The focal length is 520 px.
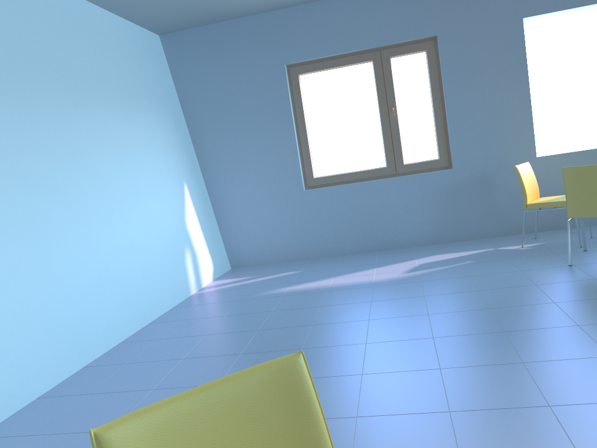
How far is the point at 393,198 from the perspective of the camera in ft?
16.8

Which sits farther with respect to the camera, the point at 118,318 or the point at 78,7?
the point at 78,7

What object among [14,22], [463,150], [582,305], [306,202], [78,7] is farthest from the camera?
[306,202]

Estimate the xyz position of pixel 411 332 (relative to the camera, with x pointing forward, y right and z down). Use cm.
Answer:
(284, 62, 59)

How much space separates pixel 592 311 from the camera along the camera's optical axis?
8.94ft

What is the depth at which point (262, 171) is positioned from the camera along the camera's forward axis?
17.4 ft

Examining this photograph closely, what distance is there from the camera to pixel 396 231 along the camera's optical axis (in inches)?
203

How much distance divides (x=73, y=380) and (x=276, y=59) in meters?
3.51

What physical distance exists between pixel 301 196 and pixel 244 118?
3.22 feet

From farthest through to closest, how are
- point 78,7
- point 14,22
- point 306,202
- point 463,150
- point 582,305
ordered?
point 306,202, point 463,150, point 78,7, point 14,22, point 582,305

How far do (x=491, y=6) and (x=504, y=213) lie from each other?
1916 millimetres

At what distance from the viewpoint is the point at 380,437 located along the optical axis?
6.06ft

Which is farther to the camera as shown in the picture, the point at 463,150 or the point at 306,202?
the point at 306,202

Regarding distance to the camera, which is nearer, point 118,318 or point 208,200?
point 118,318

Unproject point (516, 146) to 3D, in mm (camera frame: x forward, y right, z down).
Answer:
(4855, 2050, -725)

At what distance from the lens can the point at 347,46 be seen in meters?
4.99

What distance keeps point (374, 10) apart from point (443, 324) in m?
3.28

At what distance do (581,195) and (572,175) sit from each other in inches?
5.8

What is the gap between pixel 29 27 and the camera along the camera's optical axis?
10.7ft

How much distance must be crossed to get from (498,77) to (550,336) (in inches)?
120

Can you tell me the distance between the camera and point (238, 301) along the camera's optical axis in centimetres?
410

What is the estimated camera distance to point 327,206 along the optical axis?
5.25 m

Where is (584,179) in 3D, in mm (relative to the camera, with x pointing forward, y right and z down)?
(3478, 1924, -296)
